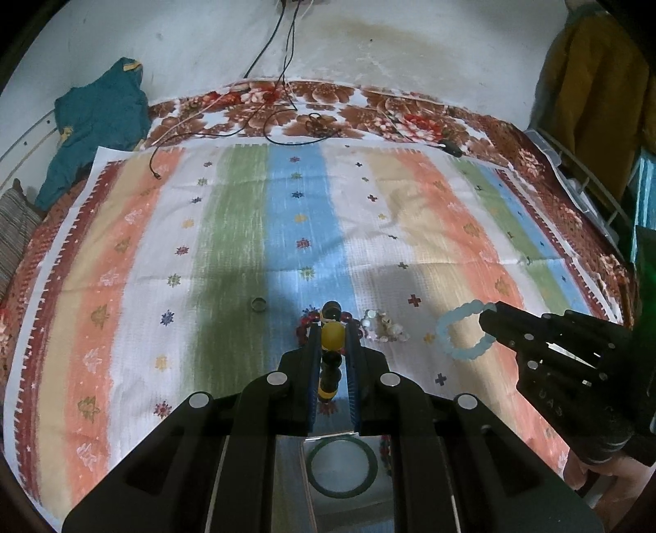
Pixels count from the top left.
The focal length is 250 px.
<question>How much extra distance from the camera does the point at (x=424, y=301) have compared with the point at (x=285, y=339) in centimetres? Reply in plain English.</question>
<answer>Estimated 5.5 centimeters.</answer>
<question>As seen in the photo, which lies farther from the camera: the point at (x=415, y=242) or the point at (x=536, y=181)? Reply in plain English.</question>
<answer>The point at (x=536, y=181) is further.</answer>
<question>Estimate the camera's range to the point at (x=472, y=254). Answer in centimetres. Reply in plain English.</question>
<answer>Looks like 41.1 centimeters.</answer>
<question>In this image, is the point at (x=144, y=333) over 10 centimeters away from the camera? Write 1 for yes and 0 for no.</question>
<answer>1</answer>
